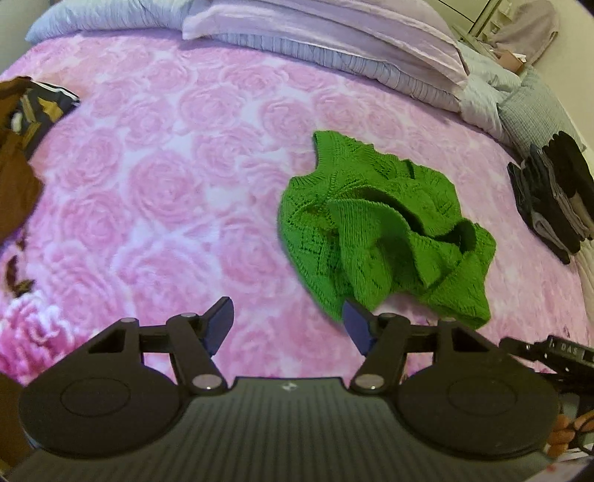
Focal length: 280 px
The range from the camera to pixel (443, 287) is 35.0 centimeters.
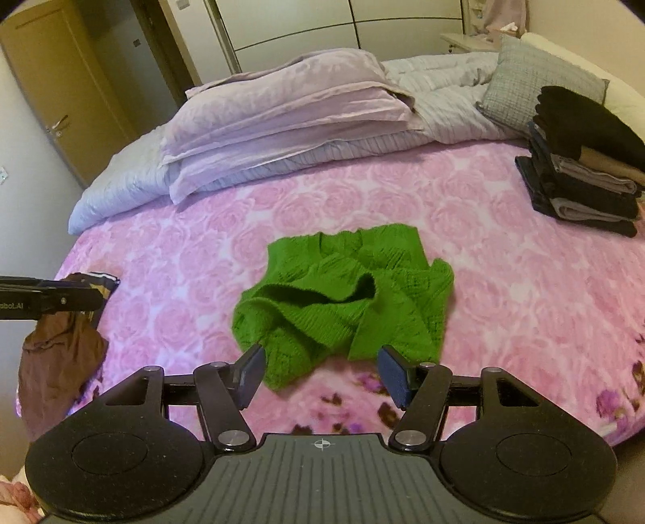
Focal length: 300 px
The range from the camera to pixel (265, 263) is 65.6 centimeters.
